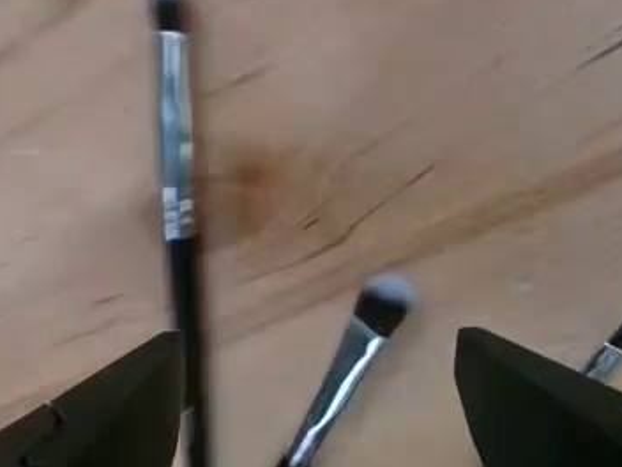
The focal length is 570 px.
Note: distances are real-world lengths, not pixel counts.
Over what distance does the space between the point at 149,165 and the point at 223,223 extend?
0.067 feet

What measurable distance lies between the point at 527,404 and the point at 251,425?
83 millimetres

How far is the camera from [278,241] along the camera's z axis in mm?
125

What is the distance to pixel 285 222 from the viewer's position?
12.3 centimetres

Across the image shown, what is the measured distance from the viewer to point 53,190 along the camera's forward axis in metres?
0.129

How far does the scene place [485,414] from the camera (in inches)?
3.75

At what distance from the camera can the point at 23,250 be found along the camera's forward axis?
13.7 cm

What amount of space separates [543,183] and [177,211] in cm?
7.5

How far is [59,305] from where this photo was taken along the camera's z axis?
14.2cm

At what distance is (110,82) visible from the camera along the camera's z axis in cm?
11.7

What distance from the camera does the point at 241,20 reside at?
108mm

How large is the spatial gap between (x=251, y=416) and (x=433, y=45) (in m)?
0.098

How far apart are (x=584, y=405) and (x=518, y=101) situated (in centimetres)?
5.7

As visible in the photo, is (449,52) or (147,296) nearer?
(449,52)

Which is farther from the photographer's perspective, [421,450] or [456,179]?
[421,450]

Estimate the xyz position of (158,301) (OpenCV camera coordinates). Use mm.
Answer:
(-37, 17, 137)

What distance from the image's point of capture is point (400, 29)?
4.14 inches

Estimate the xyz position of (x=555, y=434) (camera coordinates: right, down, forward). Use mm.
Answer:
(32, 27, 77)

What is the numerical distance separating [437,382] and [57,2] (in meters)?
0.115

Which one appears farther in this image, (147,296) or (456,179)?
(147,296)

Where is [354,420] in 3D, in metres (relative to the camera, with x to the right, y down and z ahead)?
(0.010, 0.046, 0.142)
